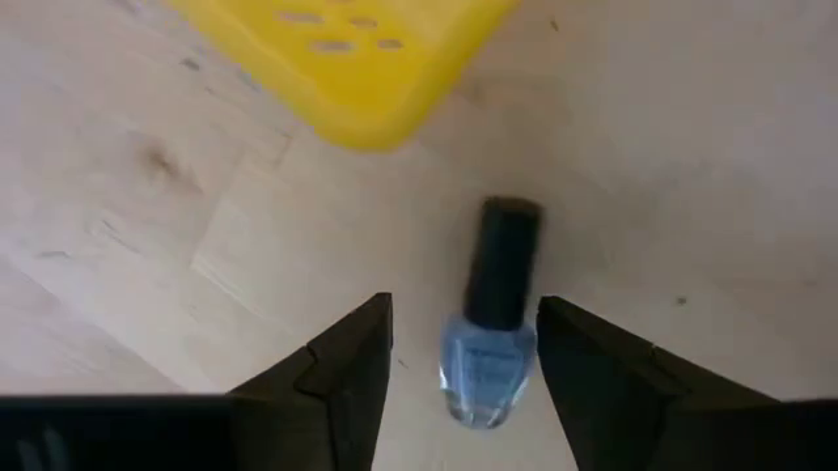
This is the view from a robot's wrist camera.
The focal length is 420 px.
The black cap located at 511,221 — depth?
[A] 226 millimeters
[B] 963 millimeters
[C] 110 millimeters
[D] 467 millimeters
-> [C] 110 millimeters
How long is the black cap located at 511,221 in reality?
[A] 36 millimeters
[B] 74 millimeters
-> [A] 36 millimeters
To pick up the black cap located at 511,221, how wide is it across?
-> 15 millimeters
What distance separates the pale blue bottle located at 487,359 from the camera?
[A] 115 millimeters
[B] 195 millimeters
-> [A] 115 millimeters
